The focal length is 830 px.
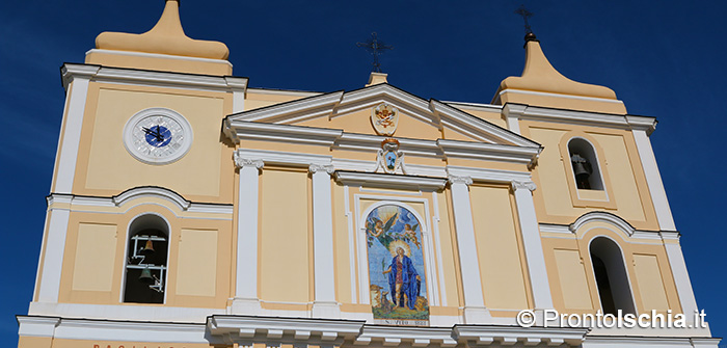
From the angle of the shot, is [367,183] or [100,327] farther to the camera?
[367,183]

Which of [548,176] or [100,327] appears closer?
[100,327]

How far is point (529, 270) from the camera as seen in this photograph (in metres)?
16.8

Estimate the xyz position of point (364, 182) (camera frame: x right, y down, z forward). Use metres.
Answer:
(0.01, 0.17, 17.09)

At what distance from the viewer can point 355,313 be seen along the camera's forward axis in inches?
610

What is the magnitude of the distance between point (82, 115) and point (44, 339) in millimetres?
4832

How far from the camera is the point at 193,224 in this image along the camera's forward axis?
52.1ft

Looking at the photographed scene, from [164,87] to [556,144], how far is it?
8.84 m

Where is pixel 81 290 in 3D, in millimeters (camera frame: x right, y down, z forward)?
(-4976, 2053, 14727)

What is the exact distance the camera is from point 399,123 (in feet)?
60.1

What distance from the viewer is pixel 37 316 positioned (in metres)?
14.0

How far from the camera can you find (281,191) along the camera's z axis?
1653 cm

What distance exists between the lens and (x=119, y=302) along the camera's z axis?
14711mm

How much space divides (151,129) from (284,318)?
16.7ft

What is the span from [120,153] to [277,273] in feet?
13.1

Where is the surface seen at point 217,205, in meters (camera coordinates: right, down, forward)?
(-2.82, 0.60, 16.14)

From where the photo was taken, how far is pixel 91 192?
15.8 metres

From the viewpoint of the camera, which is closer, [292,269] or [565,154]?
[292,269]

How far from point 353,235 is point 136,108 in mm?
5159

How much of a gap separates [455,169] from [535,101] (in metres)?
3.51

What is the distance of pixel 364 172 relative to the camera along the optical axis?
17.1 meters
